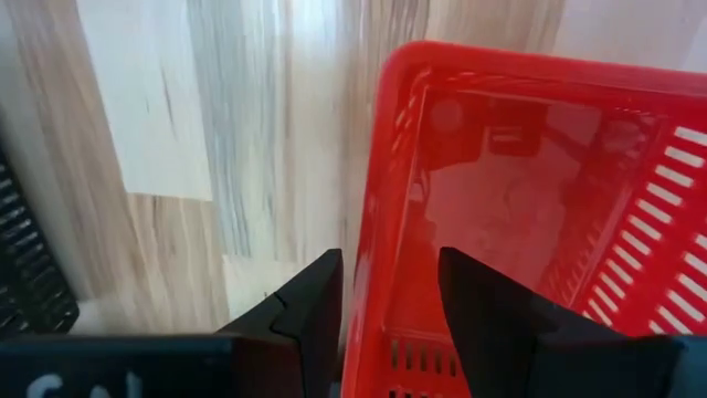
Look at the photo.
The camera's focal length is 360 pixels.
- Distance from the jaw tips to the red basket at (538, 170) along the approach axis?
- Approximately 4.4 cm
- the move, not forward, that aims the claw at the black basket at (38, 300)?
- 17.2 cm left, 5.2 cm down
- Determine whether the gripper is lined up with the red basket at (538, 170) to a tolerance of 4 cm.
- No
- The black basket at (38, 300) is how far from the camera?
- Approximately 17.9 cm
